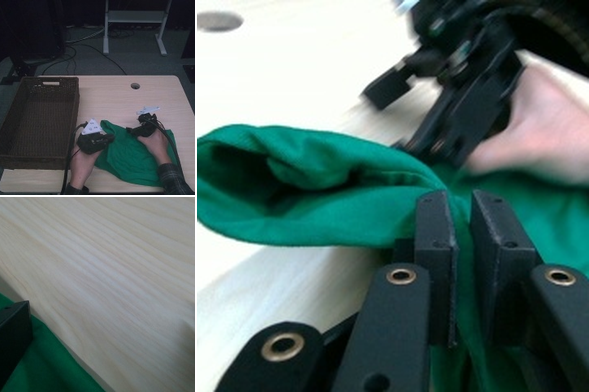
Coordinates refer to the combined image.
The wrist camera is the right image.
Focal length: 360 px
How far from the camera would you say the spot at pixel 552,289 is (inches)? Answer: 2.5
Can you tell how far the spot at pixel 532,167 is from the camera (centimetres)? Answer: 23.3
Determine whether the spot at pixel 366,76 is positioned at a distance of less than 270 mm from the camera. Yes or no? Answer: No
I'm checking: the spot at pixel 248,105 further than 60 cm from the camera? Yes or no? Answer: No
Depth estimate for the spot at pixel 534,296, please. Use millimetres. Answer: 64
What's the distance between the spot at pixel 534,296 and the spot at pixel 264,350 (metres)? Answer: 0.047
